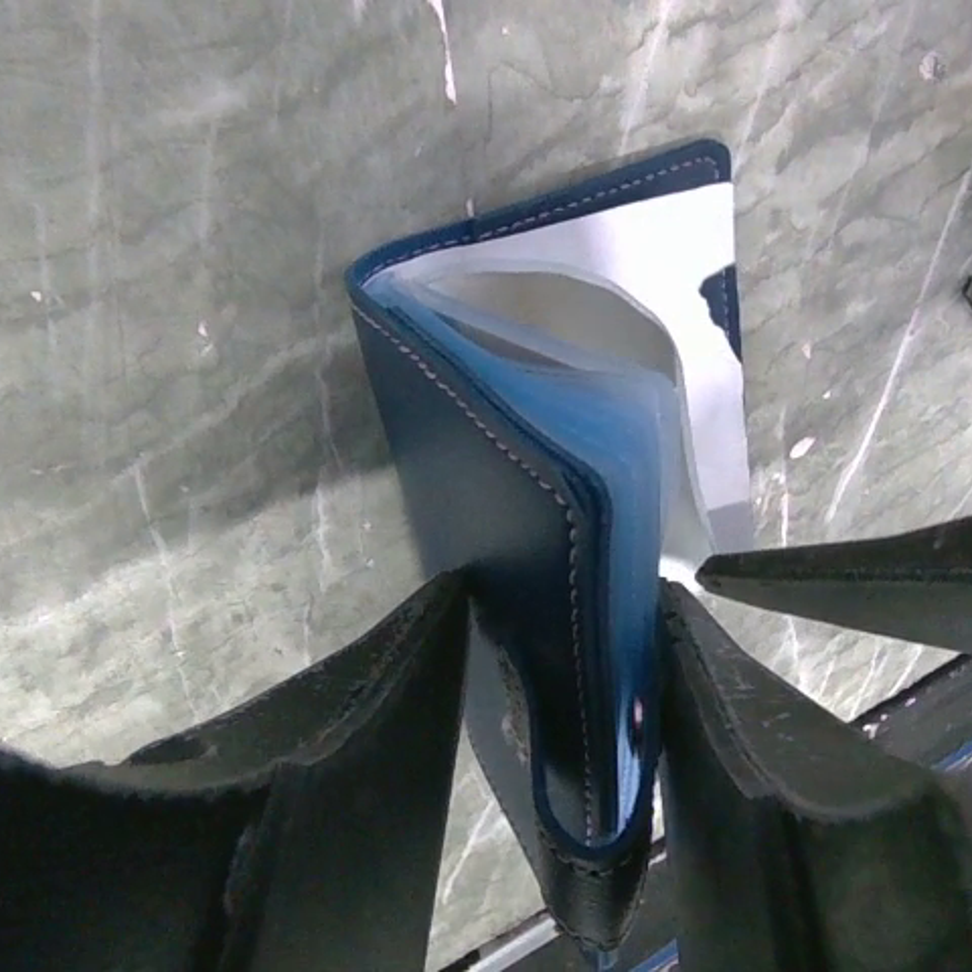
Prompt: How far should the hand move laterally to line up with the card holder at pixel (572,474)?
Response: Right 3 millimetres

